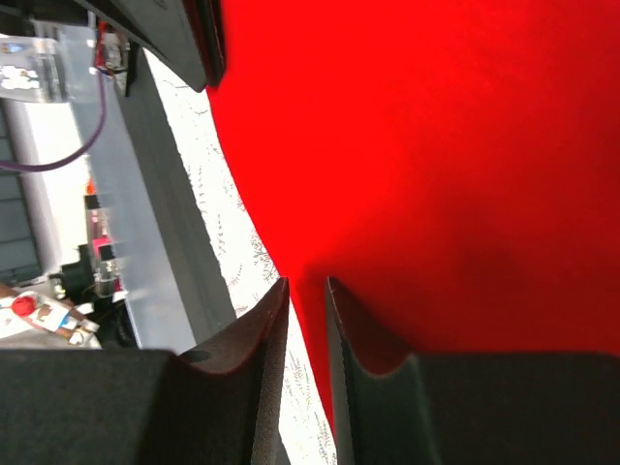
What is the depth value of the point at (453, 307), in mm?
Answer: Approx. 107 millimeters
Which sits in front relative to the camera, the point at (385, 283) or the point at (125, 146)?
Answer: The point at (385, 283)
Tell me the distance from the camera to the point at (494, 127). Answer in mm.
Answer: Approx. 88 millimeters
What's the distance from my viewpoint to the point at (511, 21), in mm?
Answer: Approx. 80 millimeters
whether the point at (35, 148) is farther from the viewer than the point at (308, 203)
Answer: Yep
